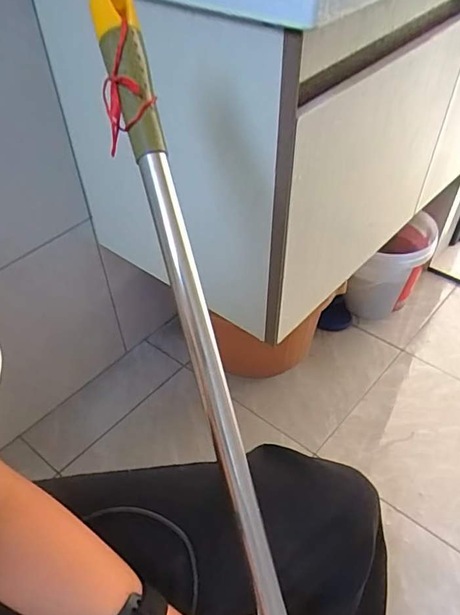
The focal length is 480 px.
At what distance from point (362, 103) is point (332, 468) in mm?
468

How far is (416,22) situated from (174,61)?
0.966 ft

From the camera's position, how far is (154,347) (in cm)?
129.5

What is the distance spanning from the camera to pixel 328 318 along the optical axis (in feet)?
4.273

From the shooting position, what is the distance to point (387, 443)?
1095mm

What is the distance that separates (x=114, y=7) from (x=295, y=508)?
45.0cm

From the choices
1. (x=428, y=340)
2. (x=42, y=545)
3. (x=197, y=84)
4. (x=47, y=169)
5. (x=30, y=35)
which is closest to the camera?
(x=42, y=545)

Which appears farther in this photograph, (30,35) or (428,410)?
(428,410)

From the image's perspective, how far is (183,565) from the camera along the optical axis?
38.8 centimetres

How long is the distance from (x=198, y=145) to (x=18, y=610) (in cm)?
58.2

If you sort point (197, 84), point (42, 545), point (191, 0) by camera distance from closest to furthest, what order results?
point (42, 545) → point (191, 0) → point (197, 84)

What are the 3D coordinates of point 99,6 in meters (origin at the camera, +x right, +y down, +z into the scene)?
(-0.096, -0.215, 0.388)

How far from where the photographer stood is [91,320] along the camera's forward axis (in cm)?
121.7

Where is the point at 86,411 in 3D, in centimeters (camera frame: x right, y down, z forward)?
(-35.3, 26.0, 115.4)

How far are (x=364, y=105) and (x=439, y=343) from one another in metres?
0.778

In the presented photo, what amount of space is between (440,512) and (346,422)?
276 mm

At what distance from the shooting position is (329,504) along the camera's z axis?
45.3 centimetres

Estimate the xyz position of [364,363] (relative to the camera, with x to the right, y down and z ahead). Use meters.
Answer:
(0.349, 0.153, 1.259)

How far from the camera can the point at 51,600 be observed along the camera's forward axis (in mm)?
319

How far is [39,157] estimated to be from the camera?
34.80 inches

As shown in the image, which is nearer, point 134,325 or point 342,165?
point 342,165

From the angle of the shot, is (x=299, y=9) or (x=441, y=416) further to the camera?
(x=441, y=416)

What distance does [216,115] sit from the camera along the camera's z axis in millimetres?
634
